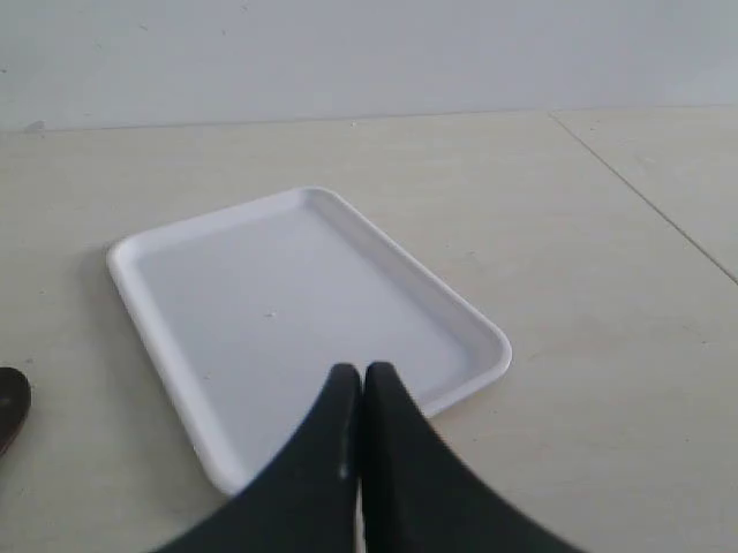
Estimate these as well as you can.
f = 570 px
Q1. how far away is the white tray seen at (290, 289) from the camera in this shot
Report lengths in inches.
A1. Roughly 16.1 in

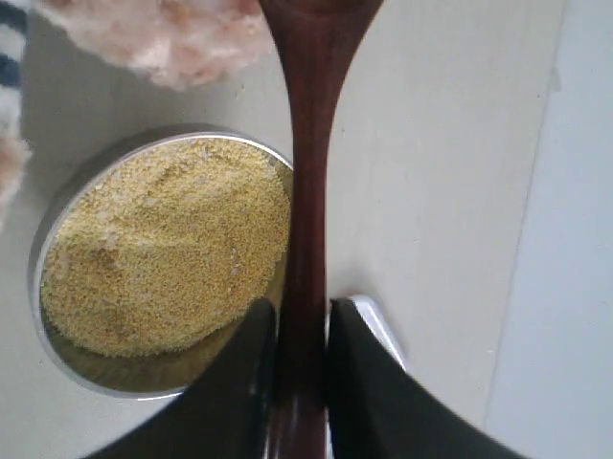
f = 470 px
Q2. how far away is the spoon seen at (307, 190) from the camera in this shot
Report lengths in inches.
A2. Roughly 4.3 in

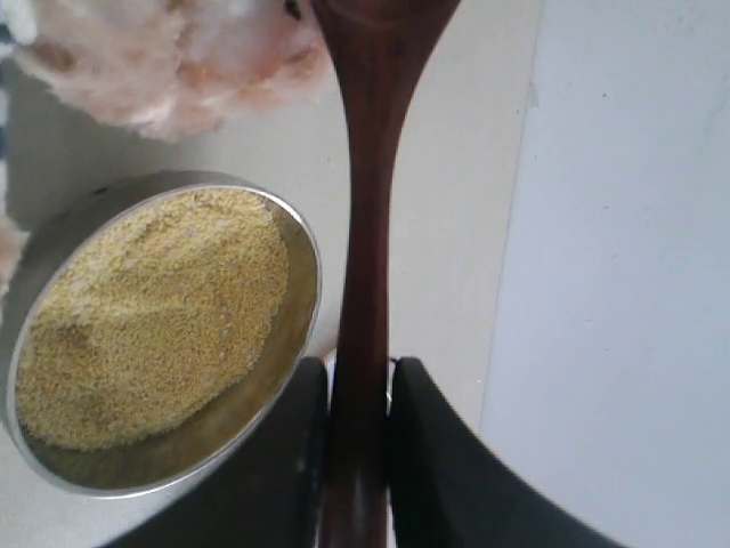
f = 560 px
Q3. how far away is the point at (65, 303) from the camera in this shot
Report lengths in inches.
A3. Roughly 8.0 in

